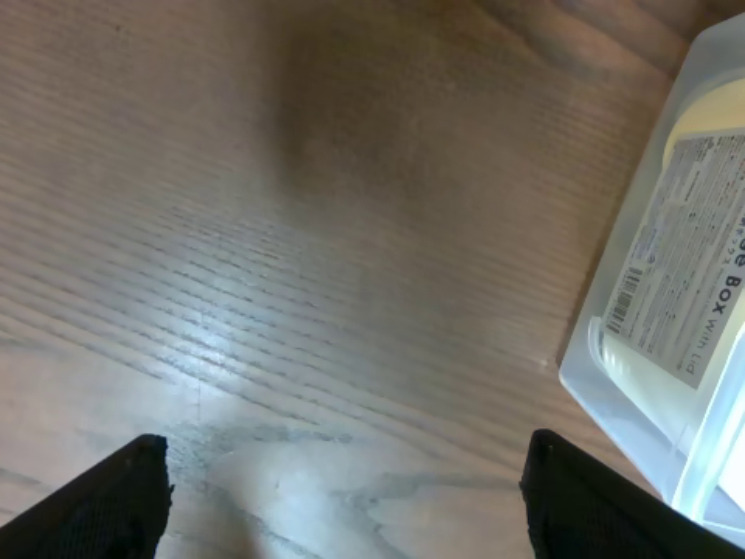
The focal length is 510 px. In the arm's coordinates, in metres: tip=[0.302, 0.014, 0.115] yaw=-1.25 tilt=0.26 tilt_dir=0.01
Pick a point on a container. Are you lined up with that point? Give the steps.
Container: pixel (720, 312)
Where the gripper would land: (311, 298)
Error right in the image ≈ 0.114 m
Error up in the image ≈ 0.016 m (as if seen from straight overhead; perspective puts the point's pixel below the landing spot)
Image right, in the arm's axes = (cos(yaw), sin(yaw)) = (cos(-1.25), sin(-1.25)) = (0.315, -0.949)
Image up, in the arm's axes = (-sin(yaw), cos(yaw)) = (0.949, 0.315)
Move = error right × image right + error up × image up = 0.114 × (0.315, -0.949) + 0.016 × (0.949, 0.315) = (0.051, -0.103) m
Target = tip + move = (0.302, 0.014) + (0.051, -0.103) = (0.353, -0.089) m
Length of the move = √(0.051² + (-0.103)²) = 0.115 m
Lined up (within 0.02 m)? 0.115 ≥ 0.02, so no
